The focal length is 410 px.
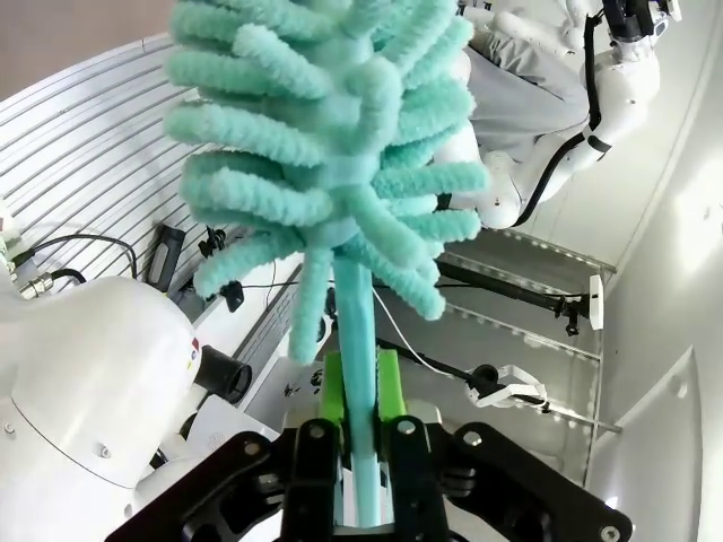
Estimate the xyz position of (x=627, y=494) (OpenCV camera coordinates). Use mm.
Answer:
(1618, 1332, 1891)

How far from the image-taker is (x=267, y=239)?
104 mm

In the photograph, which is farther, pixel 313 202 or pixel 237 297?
pixel 237 297

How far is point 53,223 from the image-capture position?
46.0 centimetres

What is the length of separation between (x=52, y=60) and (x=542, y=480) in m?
0.463

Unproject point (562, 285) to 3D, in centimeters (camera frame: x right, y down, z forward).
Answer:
(182.4, 7.2, 347.9)

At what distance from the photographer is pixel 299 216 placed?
3.69 inches

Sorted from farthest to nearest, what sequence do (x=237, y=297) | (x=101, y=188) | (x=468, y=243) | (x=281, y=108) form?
1. (x=468, y=243)
2. (x=237, y=297)
3. (x=101, y=188)
4. (x=281, y=108)

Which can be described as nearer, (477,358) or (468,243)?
(477,358)

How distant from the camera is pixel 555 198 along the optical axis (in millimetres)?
3493

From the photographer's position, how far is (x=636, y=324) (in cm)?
274.3

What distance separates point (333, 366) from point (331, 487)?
0.050 meters

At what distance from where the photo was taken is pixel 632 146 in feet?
9.191

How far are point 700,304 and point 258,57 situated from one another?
2684 millimetres

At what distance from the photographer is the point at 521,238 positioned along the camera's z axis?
391.7 cm

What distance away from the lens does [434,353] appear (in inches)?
115.65

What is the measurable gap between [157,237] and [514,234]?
3.796 m

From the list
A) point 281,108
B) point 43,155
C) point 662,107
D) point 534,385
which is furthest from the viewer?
point 662,107

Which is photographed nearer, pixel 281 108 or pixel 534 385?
pixel 281 108

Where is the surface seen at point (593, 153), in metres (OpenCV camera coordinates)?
(0.463, -0.251, 0.711)

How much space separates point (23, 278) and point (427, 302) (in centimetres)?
52.8

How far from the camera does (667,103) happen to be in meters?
2.407

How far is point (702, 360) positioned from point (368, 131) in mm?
2462
